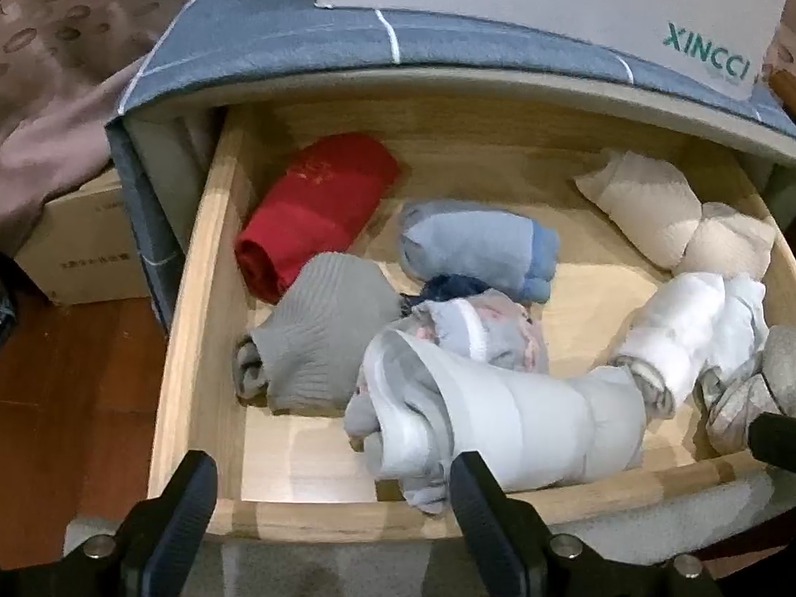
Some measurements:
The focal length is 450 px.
Given the red roll at (316, 209) and the long pale grey roll at (511, 423), return the one farther from the camera.
A) the red roll
B) the long pale grey roll
Answer: A
What gripper opening do I need for the red roll at (316, 209)?
A) 44.1 cm
B) 11.7 cm
C) 6.0 cm
D) 22.7 cm
Answer: C
Which is more close to camera, the cardboard box or the blue checked cloth?
A) the cardboard box
B) the blue checked cloth
Answer: B
Compute the norm of the vector from the long pale grey roll at (511, 423) to the red roll at (316, 209).
A) 17.0 cm
B) 33.1 cm
Answer: A
